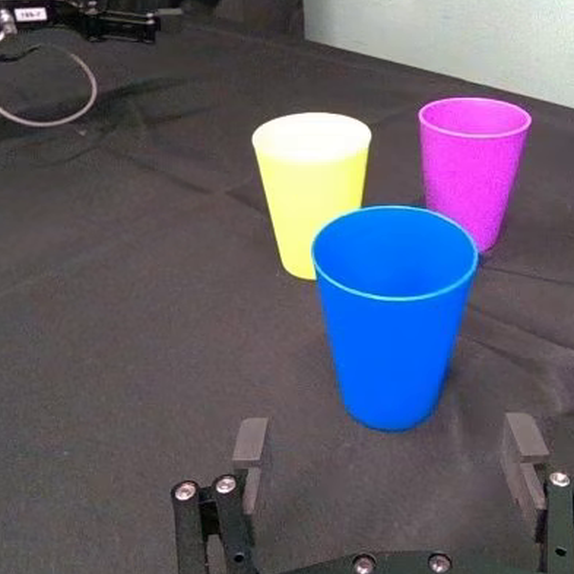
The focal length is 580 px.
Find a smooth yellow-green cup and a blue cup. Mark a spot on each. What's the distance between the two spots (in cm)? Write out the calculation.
Smooth yellow-green cup: at (317, 159), depth ≈ 28.4 cm
Blue cup: at (395, 266), depth ≈ 26.4 cm
Offset across the image ≈ 6.4 cm
Depth offset = 28.4 - 26.4 = 2.0 cm
Total distance = √(offset across the image² + depth offset²) = √(6.4² + 2.0²) = 6.7 cm
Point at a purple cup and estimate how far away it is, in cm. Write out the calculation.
Pixel: (472, 138)
Edge pixels: (422, 157), (512, 182)
Size in the image = √((512 - 422)² + (182 - 157)²) = 93 px
Physical size ≈ 5.4 cm
Depth = focal length × physical size / size in the image = 580 × 5.4 / 93 = 33.7 cm
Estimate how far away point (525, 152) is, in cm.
48.1
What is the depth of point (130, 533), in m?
0.213
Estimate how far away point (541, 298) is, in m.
0.324
